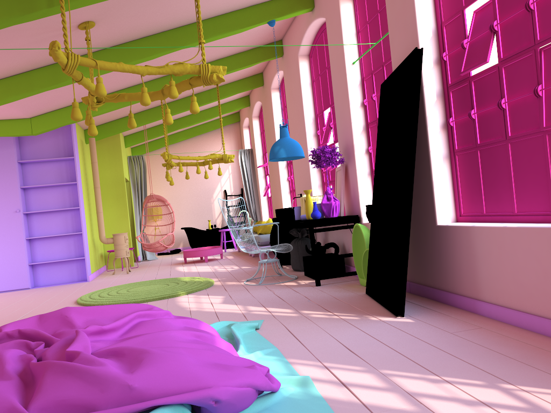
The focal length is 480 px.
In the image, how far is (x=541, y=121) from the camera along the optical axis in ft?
10.5

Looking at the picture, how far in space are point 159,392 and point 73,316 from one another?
53.4 inches

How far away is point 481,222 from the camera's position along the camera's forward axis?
3.94 m

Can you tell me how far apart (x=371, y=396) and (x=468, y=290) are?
188 cm

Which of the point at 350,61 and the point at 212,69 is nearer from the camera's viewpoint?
the point at 212,69

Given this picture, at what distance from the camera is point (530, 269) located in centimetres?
319

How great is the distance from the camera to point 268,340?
365cm

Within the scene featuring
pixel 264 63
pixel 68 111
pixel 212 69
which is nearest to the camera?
pixel 212 69

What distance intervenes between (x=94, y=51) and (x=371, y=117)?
12.1 feet

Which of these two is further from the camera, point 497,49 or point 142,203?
point 142,203

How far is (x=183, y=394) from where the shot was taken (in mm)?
1953

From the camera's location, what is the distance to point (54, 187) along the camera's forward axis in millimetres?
9005

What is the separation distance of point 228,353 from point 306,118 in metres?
5.94

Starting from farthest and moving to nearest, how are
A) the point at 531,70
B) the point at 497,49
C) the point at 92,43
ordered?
the point at 92,43, the point at 497,49, the point at 531,70

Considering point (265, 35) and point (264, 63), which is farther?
point (264, 63)

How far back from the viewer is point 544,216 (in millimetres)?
3287

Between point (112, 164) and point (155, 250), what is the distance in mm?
2293

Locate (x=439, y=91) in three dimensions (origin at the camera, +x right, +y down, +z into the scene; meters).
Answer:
(1.48, -1.09, 4.31)

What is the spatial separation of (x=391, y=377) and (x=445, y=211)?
209 centimetres

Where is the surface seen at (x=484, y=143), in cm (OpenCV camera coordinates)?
(168, -55, 385)

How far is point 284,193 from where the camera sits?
1031cm

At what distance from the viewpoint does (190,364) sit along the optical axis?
214 cm

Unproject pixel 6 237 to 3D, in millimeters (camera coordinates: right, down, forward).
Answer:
(-4848, 458, 8591)
